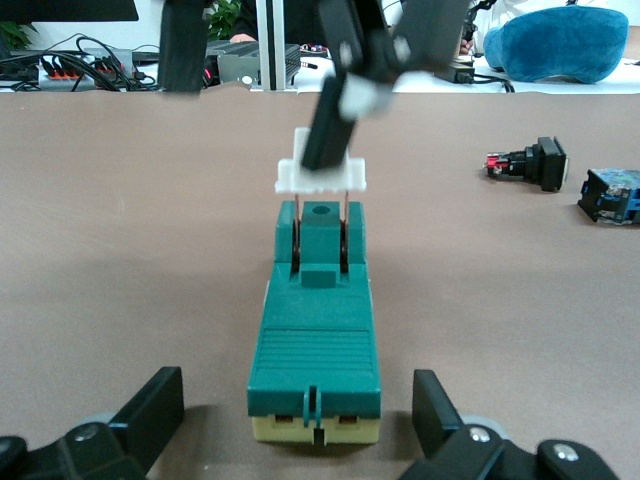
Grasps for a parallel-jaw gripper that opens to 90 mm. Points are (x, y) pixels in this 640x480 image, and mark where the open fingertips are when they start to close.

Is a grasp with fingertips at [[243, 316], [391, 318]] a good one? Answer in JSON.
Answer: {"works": true}

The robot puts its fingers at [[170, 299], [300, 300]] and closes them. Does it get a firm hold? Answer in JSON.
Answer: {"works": false, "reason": "finger_hits_object"}

